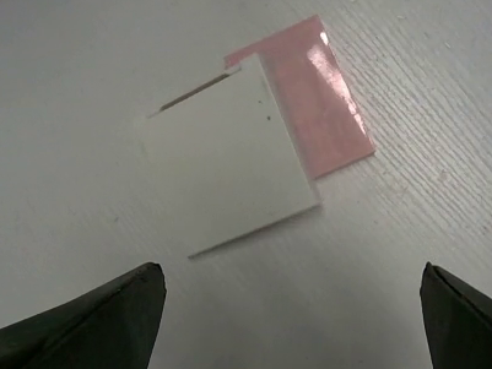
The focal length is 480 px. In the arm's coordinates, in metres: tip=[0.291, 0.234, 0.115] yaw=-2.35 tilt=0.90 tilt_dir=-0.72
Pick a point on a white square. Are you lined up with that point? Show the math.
White square: pixel (222, 142)
Where the gripper would land if lowered vertically: (314, 257)
Error right in the image ≈ -0.042 m
Error up in the image ≈ 0.055 m
Image right, in the arm's axes = (cos(yaw), sin(yaw)) = (cos(-2.35), sin(-2.35)) = (-0.703, -0.711)
Image up, in the arm's axes = (-sin(yaw), cos(yaw)) = (0.711, -0.703)
Move = error right × image right + error up × image up = -0.042 × (-0.703, -0.711) + 0.055 × (0.711, -0.703) = (0.069, -0.009) m
New position = tip + move = (0.291, 0.234) + (0.069, -0.009) = (0.360, 0.225) m
Length of the move = √(0.069² + (-0.009)²) = 0.070 m
Lined up (within 0.02 m)? 0.070 ≥ 0.02, so no
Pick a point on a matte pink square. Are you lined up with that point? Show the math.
Matte pink square: pixel (299, 61)
Where the gripper would land if lowered vertically: (314, 257)
Error right in the image ≈ -0.007 m
Error up in the image ≈ 0.097 m
Image right, in the arm's axes = (cos(yaw), sin(yaw)) = (cos(-2.35), sin(-2.35)) = (-0.703, -0.711)
Image up, in the arm's axes = (-sin(yaw), cos(yaw)) = (0.711, -0.703)
Move = error right × image right + error up × image up = -0.007 × (-0.703, -0.711) + 0.097 × (0.711, -0.703) = (0.074, -0.063) m
New position = tip + move = (0.291, 0.234) + (0.074, -0.063) = (0.365, 0.171) m
Length of the move = √(0.074² + (-0.063)²) = 0.097 m
Lined up (within 0.02 m)? 0.097 ≥ 0.02, so no
